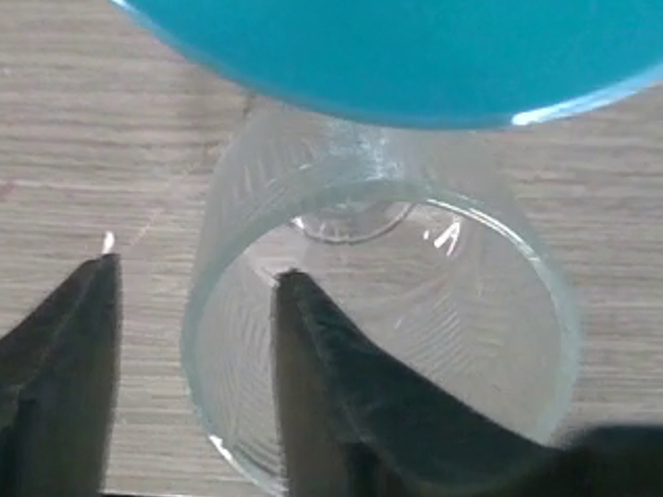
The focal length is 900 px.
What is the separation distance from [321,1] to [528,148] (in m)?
0.17

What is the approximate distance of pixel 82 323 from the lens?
11.6 cm

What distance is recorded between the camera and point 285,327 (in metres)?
0.14

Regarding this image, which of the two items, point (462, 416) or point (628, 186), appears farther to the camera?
point (628, 186)

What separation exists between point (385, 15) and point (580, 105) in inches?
1.12

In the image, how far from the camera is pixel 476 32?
9.8cm

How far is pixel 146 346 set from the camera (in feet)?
0.94

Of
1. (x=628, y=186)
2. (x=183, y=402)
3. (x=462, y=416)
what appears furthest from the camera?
(x=183, y=402)

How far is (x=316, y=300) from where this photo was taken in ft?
0.41

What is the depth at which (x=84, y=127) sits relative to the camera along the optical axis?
25.5 cm

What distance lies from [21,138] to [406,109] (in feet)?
0.66

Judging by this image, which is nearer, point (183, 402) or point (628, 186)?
point (628, 186)

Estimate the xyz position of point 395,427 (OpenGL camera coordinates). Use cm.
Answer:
(0.5, -1.6, -8.4)

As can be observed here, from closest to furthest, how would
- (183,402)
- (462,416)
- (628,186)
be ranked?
1. (462,416)
2. (628,186)
3. (183,402)

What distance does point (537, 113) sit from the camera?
8.2 cm

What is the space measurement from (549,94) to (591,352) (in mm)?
224

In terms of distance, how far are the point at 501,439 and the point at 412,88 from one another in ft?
0.11

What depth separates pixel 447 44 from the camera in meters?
0.10

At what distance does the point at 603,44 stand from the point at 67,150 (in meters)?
0.20

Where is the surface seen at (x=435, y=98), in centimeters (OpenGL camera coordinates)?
(0.9, 1.4, -8.4)

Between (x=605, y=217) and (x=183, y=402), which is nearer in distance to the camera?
(x=605, y=217)

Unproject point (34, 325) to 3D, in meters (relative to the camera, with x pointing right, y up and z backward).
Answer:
(-0.038, -0.010, -0.111)

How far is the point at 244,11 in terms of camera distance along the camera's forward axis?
3.49 inches
